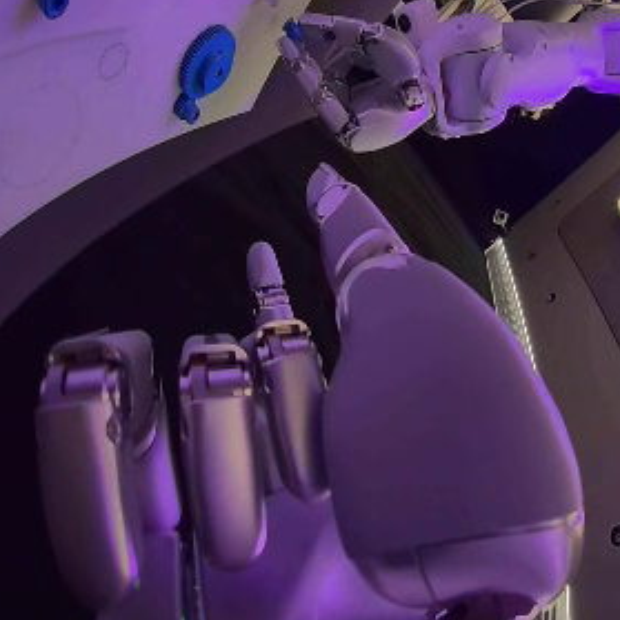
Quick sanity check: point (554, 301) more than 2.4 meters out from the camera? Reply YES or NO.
NO
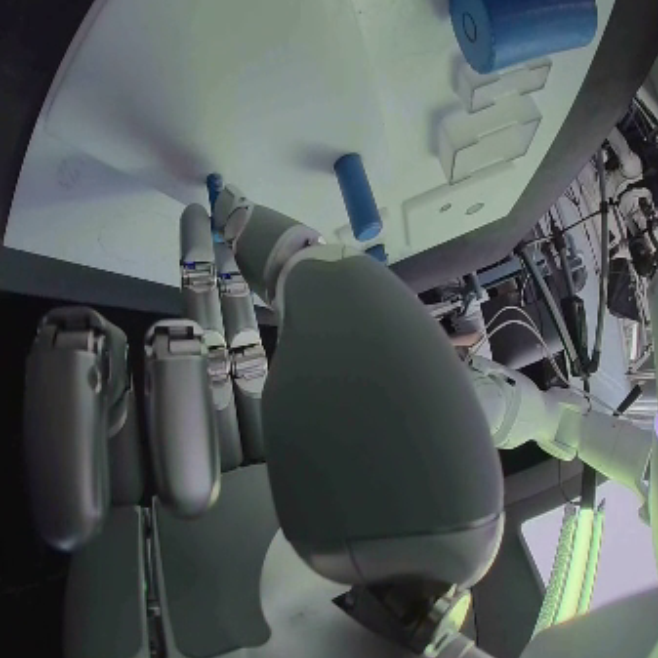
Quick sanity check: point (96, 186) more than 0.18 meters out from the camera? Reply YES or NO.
NO
